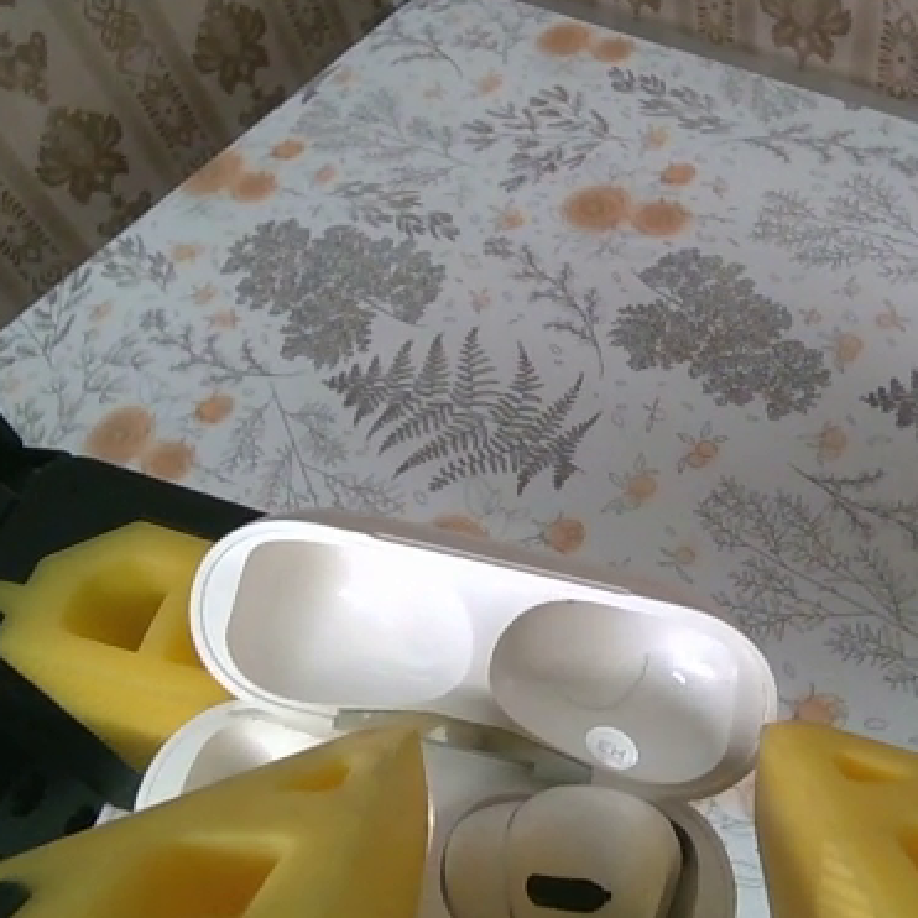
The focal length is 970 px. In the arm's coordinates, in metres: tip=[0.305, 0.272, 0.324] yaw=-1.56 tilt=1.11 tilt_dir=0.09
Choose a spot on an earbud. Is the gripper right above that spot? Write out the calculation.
Earbud: pixel (567, 872)
Going straight down, the gripper lands at: (594, 776)
Error right in the picture ≈ -0.003 m
Error up in the picture ≈ -0.008 m
Picture right, in the arm's axes = (cos(yaw), sin(yaw)) = (cos(-1.56), sin(-1.56)) = (0.011, -1.000)
Picture up, in the arm's axes = (-sin(yaw), cos(yaw)) = (1.000, 0.011)
Move = error right × picture right + error up × picture up = -0.003 × (0.011, -1.000) + (-0.008) × (1.000, 0.011) = (-0.008, 0.003) m
Target = tip + move = (0.305, 0.272) + (-0.008, 0.003) = (0.297, 0.275) m
Length of the move = √((-0.008)² + 0.003²) = 0.009 m
Lined up (within 0.02 m)? 0.009 < 0.02, so yes
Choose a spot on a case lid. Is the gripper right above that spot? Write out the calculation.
Case lid: pixel (320, 614)
Going straight down, the gripper lands at: (594, 776)
Error right in the picture ≈ -0.027 m
Error up in the picture ≈ 0.015 m
Picture right, in the arm's axes = (cos(yaw), sin(yaw)) = (cos(-1.56), sin(-1.56)) = (0.011, -1.000)
Picture up, in the arm's axes = (-sin(yaw), cos(yaw)) = (1.000, 0.011)
Move = error right × picture right + error up × picture up = -0.027 × (0.011, -1.000) + 0.015 × (1.000, 0.011) = (0.015, 0.027) m
Target = tip + move = (0.305, 0.272) + (0.015, 0.027) = (0.320, 0.299) m
Length of the move = √(0.015² + 0.027²) = 0.031 m
Lined up (within 0.02 m)? 0.031 ≥ 0.02, so no
